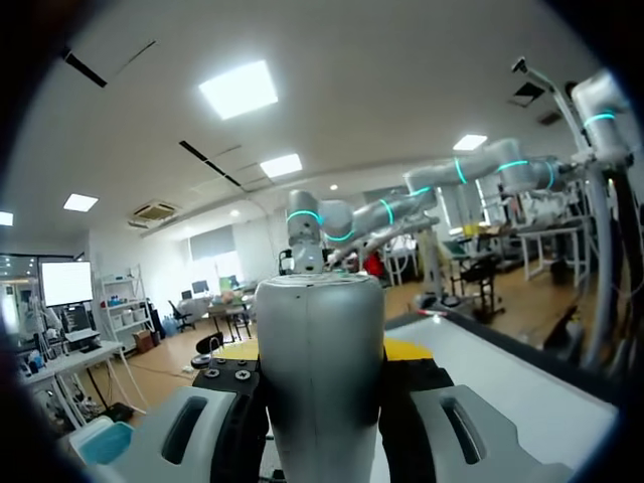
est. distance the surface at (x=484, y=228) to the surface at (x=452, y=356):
14 feet
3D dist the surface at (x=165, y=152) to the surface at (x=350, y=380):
9 feet
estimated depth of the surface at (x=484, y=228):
12 feet
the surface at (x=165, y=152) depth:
6 feet
